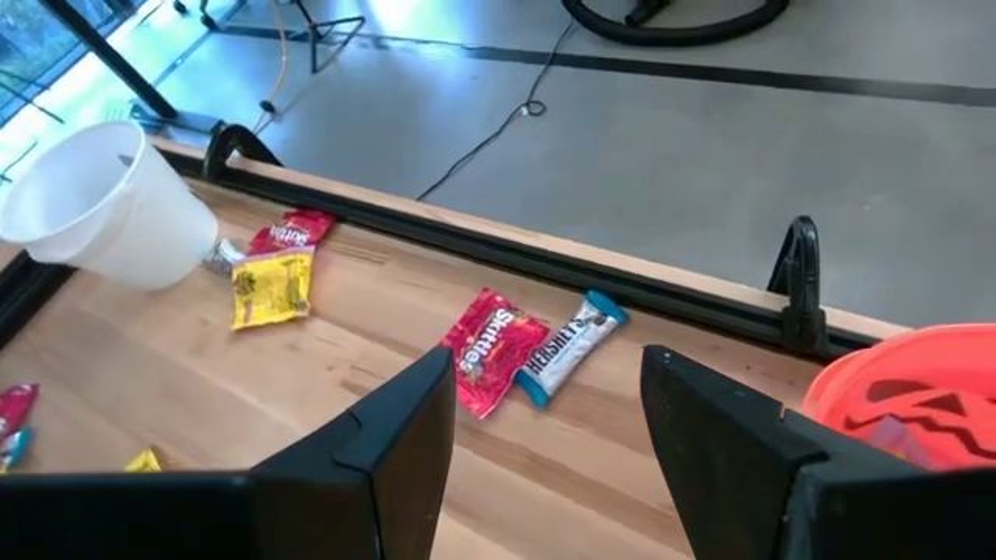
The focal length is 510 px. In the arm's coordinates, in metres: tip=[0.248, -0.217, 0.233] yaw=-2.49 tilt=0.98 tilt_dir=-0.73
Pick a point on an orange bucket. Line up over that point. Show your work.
Orange bucket: pixel (904, 395)
Going straight down, the gripper lands at: (635, 531)
Offset right in the picture ≈ 0.144 m
Offset up in the picture ≈ 0.049 m
Picture right, in the arm's axes = (cos(yaw), sin(yaw)) = (cos(-2.49), sin(-2.49)) = (-0.795, -0.606)
Picture up, in the arm's axes = (-sin(yaw), cos(yaw)) = (0.606, -0.795)
Move = offset right × picture right + offset up × picture up = 0.144 × (-0.795, -0.606) + 0.049 × (0.606, -0.795) = (-0.085, -0.126) m
New position = tip + move = (0.248, -0.217) + (-0.085, -0.126) = (0.163, -0.343) m
Length of the move = √((-0.085)² + (-0.126)²) = 0.152 m
Lined up before the move (within 0.02 m)? 0.152 ≥ 0.02, so no
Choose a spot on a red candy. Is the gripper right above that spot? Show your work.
Red candy: pixel (495, 335)
Going straight down, the gripper lands at: (635, 531)
Offset right in the picture ≈ -0.085 m
Offset up in the picture ≈ 0.135 m
Picture right, in the arm's axes = (cos(yaw), sin(yaw)) = (cos(-2.49), sin(-2.49)) = (-0.795, -0.606)
Picture up, in the arm's axes = (-sin(yaw), cos(yaw)) = (0.606, -0.795)
Move = offset right × picture right + offset up × picture up = -0.085 × (-0.795, -0.606) + 0.135 × (0.606, -0.795) = (0.149, -0.056) m
New position = tip + move = (0.248, -0.217) + (0.149, -0.056) = (0.397, -0.273) m
Length of the move = √(0.149² + (-0.056)²) = 0.159 m
Lined up (within 0.02 m)? 0.159 ≥ 0.02, so no
